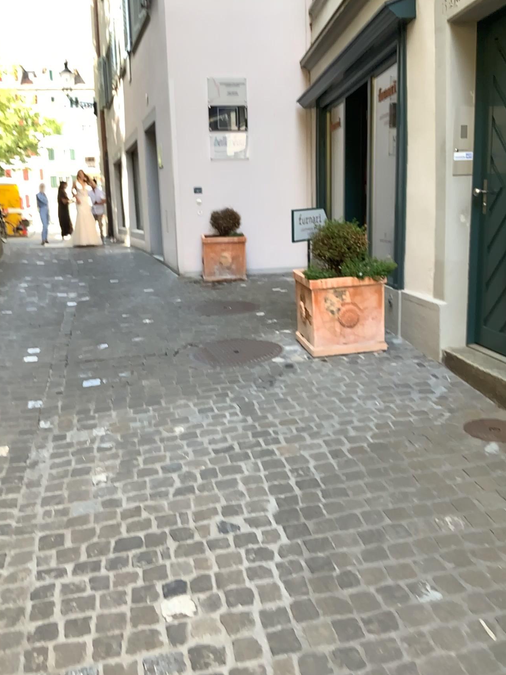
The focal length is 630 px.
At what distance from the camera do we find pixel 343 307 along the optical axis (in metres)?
4.39

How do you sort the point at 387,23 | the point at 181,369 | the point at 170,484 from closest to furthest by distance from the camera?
the point at 170,484, the point at 181,369, the point at 387,23

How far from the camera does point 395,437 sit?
10.4ft

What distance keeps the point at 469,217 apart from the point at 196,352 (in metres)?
2.17

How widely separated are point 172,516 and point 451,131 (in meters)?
2.89

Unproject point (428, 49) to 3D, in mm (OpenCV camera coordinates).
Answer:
(1143, -1875, 4091)

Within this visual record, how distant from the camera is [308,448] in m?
3.09

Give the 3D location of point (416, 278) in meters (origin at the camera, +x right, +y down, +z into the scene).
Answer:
(1.18, -0.42, 4.56)

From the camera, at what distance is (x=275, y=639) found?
1911 mm

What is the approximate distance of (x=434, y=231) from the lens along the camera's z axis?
418cm

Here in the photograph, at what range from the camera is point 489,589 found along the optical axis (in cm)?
207

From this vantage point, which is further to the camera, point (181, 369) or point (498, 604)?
point (181, 369)

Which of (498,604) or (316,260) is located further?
(316,260)

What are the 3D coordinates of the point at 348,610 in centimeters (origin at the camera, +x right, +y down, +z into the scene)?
(31, 87, 202)

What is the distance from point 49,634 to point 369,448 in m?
1.65

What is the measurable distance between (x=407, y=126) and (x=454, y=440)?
2.47 m

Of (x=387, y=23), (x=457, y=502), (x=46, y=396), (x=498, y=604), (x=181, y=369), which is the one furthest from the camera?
(x=387, y=23)

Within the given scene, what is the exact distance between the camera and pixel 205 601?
2087mm

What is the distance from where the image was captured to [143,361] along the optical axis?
184 inches

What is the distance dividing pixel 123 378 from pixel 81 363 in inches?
21.5

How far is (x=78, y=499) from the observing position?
2742 millimetres

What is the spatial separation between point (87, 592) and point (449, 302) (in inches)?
114

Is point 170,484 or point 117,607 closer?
point 117,607
